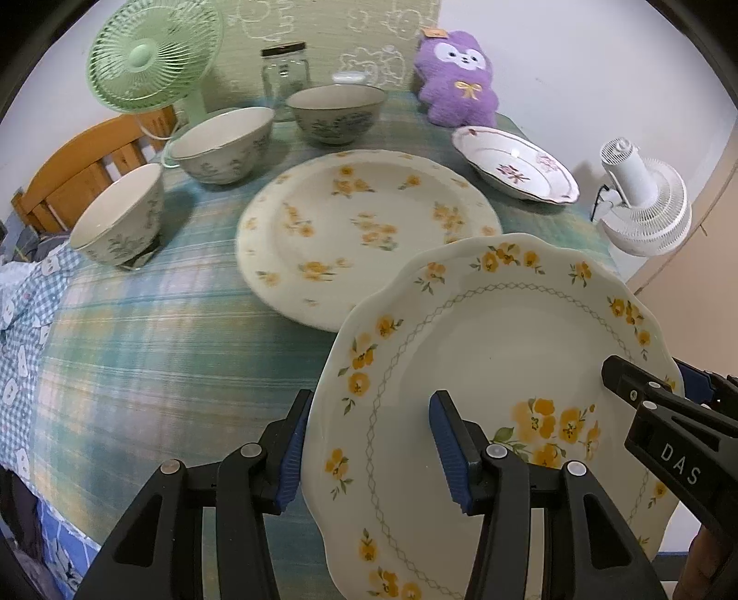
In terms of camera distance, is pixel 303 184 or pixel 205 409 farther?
pixel 303 184

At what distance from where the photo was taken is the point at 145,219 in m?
0.181

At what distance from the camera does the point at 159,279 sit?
8.30 inches

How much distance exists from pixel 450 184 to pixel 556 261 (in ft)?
0.430

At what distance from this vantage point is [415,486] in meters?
0.109

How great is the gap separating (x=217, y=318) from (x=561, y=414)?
237 mm

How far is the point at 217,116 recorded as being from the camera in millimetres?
248

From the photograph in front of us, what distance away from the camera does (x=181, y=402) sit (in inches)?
6.37

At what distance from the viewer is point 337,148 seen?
0.312 meters

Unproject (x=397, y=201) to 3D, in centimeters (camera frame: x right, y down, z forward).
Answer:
(2.3, -11.0, 24.3)

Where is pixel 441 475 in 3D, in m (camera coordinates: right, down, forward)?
(0.032, 0.070, 0.114)

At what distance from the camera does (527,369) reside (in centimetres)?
13.3

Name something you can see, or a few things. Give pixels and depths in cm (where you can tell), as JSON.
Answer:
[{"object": "pink-flowered dish", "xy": [512, 164], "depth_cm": 30.9}, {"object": "glass jar", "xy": [283, 69]}, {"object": "larger yellow-flowered plate", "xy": [350, 230], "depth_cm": 22.9}, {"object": "scalloped plate", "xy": [498, 350], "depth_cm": 13.7}, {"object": "purple plush toy", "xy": [455, 78]}, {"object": "bench", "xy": [75, 171]}]

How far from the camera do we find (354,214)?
238 mm

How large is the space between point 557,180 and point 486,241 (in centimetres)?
27.8

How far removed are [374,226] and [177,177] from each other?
1.032ft

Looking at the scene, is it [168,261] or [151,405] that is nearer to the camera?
[151,405]

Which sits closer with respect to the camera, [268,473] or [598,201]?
[268,473]
